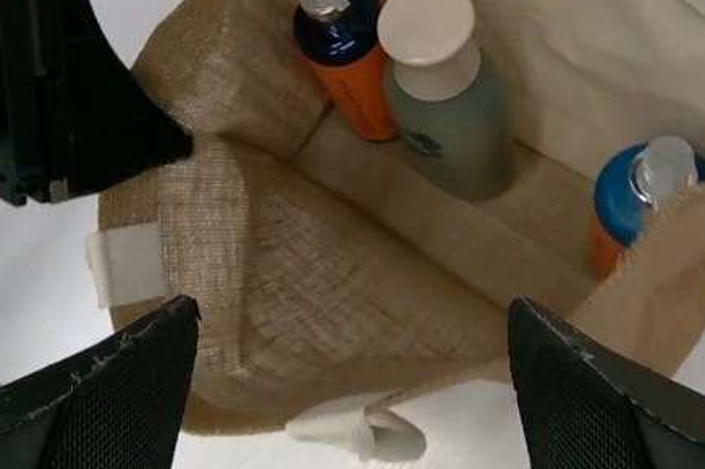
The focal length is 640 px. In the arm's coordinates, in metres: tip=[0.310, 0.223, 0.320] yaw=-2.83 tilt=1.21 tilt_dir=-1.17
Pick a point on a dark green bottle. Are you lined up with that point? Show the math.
Dark green bottle: pixel (455, 112)
Where the gripper would land, going straight down: (458, 394)
Offset right in the image ≈ 0.015 m
Offset up in the image ≈ 0.142 m
Image right, in the arm's axes = (cos(yaw), sin(yaw)) = (cos(-2.83), sin(-2.83)) = (-0.952, -0.307)
Image up, in the arm's axes = (-sin(yaw), cos(yaw)) = (0.307, -0.952)
Move = offset right × image right + offset up × image up = 0.015 × (-0.952, -0.307) + 0.142 × (0.307, -0.952) = (0.029, -0.140) m
Goal = tip + move = (0.310, 0.223) + (0.029, -0.140) = (0.339, 0.083) m
Length of the move = √(0.029² + (-0.140)²) = 0.143 m
Lined up (within 0.02 m)? 0.143 ≥ 0.02, so no
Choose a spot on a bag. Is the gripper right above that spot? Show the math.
Bag: pixel (285, 266)
Where the gripper would land, going straight down: (458, 394)
Offset right in the image ≈ -0.108 m
Offset up in the image ≈ 0.082 m
Image right, in the arm's axes = (cos(yaw), sin(yaw)) = (cos(-2.83), sin(-2.83)) = (-0.952, -0.307)
Image up, in the arm's axes = (-sin(yaw), cos(yaw)) = (0.307, -0.952)
Move = offset right × image right + offset up × image up = -0.108 × (-0.952, -0.307) + 0.082 × (0.307, -0.952) = (0.128, -0.045) m
Goal = tip + move = (0.310, 0.223) + (0.128, -0.045) = (0.438, 0.178) m
Length of the move = √(0.128² + (-0.045)²) = 0.136 m
Lined up (within 0.02 m)? 0.136 ≥ 0.02, so no
